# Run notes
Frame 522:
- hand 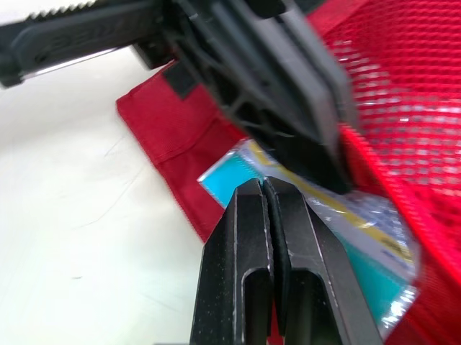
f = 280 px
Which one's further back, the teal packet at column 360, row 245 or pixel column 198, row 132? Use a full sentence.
Of the teal packet at column 360, row 245 and pixel column 198, row 132, the one farther from the camera is pixel column 198, row 132.
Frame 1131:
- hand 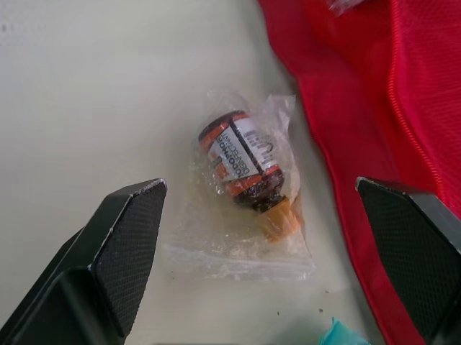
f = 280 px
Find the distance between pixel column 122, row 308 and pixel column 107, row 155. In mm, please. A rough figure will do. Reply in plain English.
Straight-line distance, pixel column 122, row 308 to pixel column 107, row 155: 103 millimetres.
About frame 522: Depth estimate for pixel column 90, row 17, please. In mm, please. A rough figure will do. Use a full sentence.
From where the picture was taken, pixel column 90, row 17 is about 93 millimetres away.
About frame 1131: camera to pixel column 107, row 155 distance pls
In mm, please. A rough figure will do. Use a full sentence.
The estimated depth of pixel column 107, row 155 from the camera is 151 millimetres.
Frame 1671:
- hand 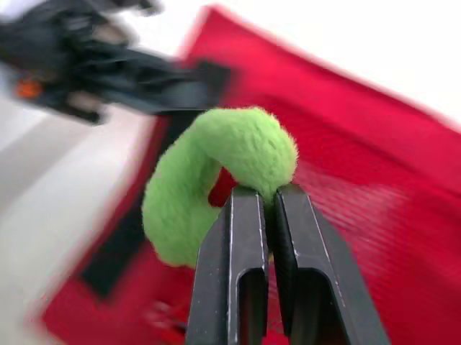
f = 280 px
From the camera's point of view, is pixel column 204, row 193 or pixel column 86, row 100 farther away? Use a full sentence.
Between pixel column 86, row 100 and pixel column 204, row 193, the object deeper in the scene is pixel column 86, row 100.
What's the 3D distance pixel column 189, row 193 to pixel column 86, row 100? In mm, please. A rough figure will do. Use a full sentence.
Measured point to point, pixel column 189, row 193 and pixel column 86, row 100 are 110 millimetres apart.
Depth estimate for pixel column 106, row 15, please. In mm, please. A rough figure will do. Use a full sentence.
In camera coordinates, pixel column 106, row 15 has a depth of 170 millimetres.
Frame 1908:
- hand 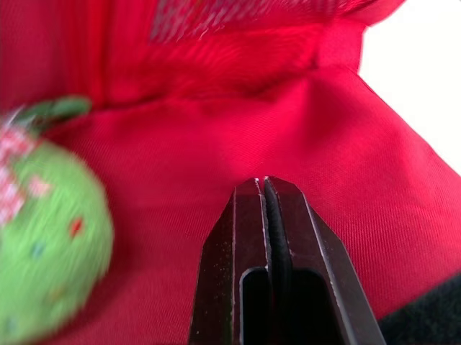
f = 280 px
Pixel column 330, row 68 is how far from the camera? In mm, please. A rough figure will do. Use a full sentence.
The depth of pixel column 330, row 68 is 144 millimetres.
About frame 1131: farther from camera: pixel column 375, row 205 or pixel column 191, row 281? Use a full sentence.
Of pixel column 375, row 205 and pixel column 191, row 281, the camera is farther from pixel column 191, row 281.
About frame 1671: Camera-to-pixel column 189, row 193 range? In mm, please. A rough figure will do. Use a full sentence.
Along the camera's viewing axis, pixel column 189, row 193 is 104 millimetres out.
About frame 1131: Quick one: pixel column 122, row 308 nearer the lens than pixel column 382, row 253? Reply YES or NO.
YES
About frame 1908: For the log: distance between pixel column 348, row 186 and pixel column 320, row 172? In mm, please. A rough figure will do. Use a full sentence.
Going straight from pixel column 348, row 186 to pixel column 320, row 172 covers 11 millimetres.
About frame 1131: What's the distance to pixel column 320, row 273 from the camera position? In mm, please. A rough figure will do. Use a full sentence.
Relative to the camera, pixel column 320, row 273 sits at a depth of 152 millimetres.
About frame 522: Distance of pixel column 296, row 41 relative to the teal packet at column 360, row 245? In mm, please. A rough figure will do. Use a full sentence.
Between the teal packet at column 360, row 245 and pixel column 296, row 41, the distance is 62 millimetres.
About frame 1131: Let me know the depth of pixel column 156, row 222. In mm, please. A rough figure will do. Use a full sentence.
Pixel column 156, row 222 sits 92 millimetres from the camera.
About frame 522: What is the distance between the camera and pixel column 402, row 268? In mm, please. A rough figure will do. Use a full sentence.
The distance between the lens and pixel column 402, row 268 is 75 millimetres.
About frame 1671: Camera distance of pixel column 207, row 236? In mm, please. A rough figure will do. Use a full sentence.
Relative to the camera, pixel column 207, row 236 sits at a depth of 67 millimetres.
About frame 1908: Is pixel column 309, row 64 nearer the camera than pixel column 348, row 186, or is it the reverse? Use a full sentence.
From the camera's viewpoint, the closer of pixel column 309, row 64 and pixel column 348, row 186 is pixel column 348, row 186.
